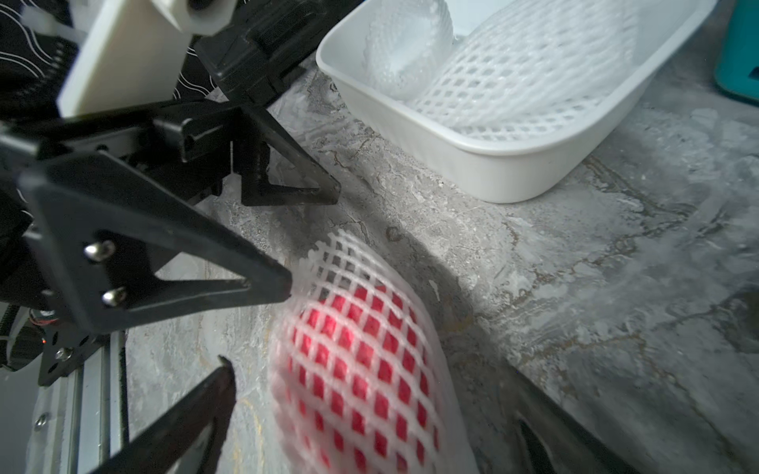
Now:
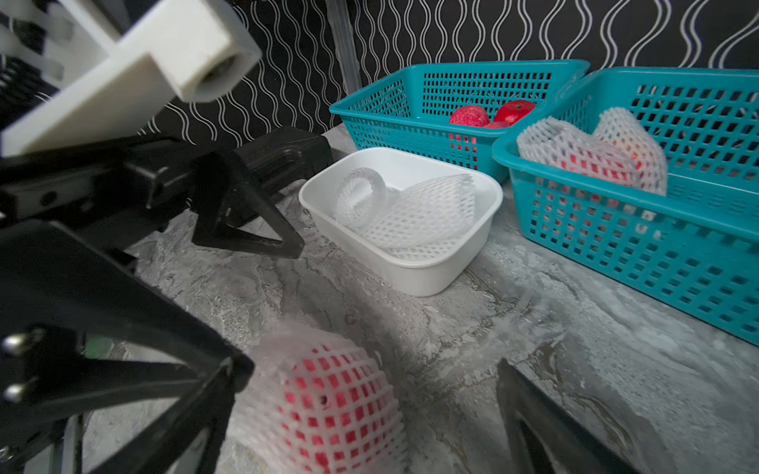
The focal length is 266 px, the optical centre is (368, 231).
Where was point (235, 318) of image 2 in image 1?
[254, 229]
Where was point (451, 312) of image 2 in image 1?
[555, 227]
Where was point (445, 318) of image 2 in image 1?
[544, 237]
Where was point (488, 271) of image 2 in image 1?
[630, 158]
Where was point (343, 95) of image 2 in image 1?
out of view
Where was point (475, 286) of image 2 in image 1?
[604, 186]
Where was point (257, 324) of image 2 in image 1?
[278, 237]
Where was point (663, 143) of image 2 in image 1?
out of view
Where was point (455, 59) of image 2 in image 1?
out of view
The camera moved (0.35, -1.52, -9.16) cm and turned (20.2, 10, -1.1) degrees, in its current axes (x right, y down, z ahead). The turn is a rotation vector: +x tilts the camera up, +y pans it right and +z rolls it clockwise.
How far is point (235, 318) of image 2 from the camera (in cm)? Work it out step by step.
Match in image 1: (254, 229)
Lens distortion: small
Without the rotation = (254, 229) rotated by (-20.2, -10, 1.1) degrees = (183, 329)
Parallax in x = 183 - 235 = -52 px
Pixels from centre = 183 - 368 = -185 px
Depth = (focal length · move right - pixels from centre · move ahead) / parallax = (266 · 0.35 - (-185) · (-9.16)) / (-52) = (93.1 - 1694.6) / (-52) = -1601.5 / (-52) = 30.8 cm
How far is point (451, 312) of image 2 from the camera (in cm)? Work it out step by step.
Match in image 1: (555, 227)
Lens distortion: small
Without the rotation = (555, 227) rotated by (-20.2, -10, 1.1) degrees = (500, 323)
Parallax in x = 500 - 451 = 49 px
Pixels from centre = 500 - 368 = 132 px
Depth = (focal length · move right - pixels from centre · move ahead) / parallax = (266 · 0.35 - 132 · (-9.16)) / 49 = (93.1 - (-1209.12)) / 49 = 1302.22 / 49 = 26.6 cm
